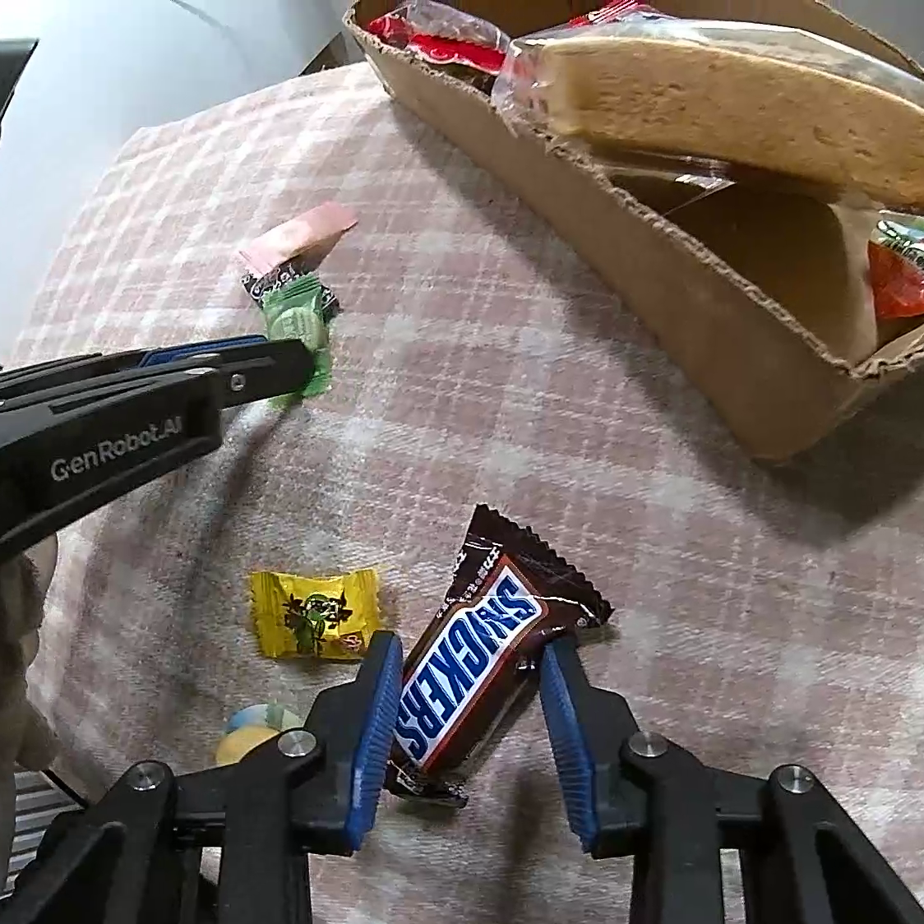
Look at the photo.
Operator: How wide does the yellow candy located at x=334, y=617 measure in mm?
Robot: 23 mm
